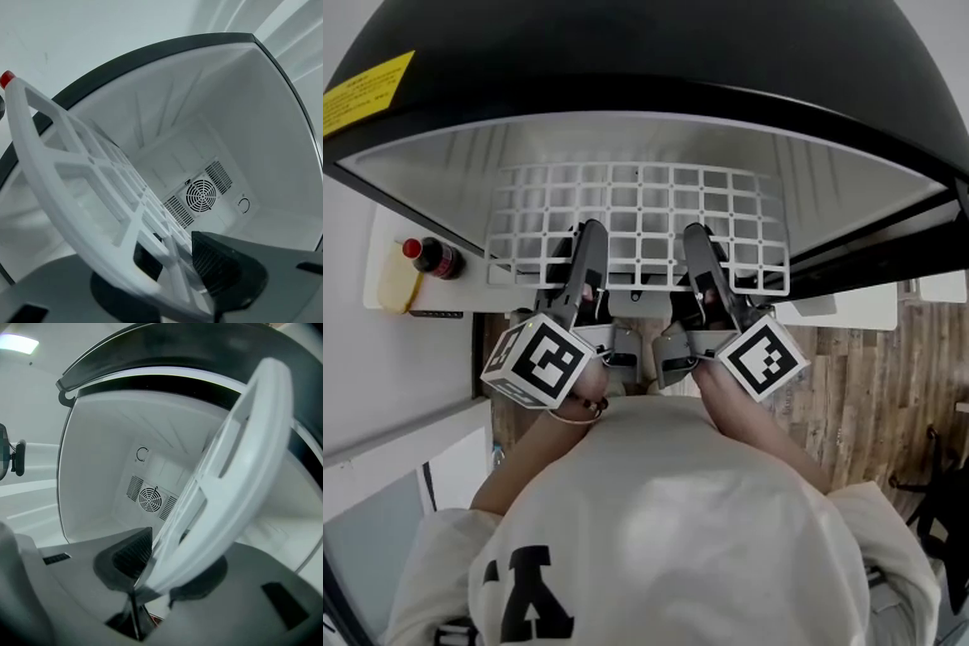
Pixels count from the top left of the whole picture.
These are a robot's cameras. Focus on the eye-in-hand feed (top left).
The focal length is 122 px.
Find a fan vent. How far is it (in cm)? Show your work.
Pixel: (200, 196)
Endpoints: (195, 211), (206, 180)
Apparent span = √((206 − 195)² + (211 − 180)²) = 33 px
Real span ≈ 8.4 cm
Distance = focal length × real span / apparent span = 122 × 8.4 / 33 = 31.1 cm
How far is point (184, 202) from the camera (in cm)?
29.2
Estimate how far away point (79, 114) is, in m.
0.07
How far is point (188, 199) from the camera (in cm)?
29.4
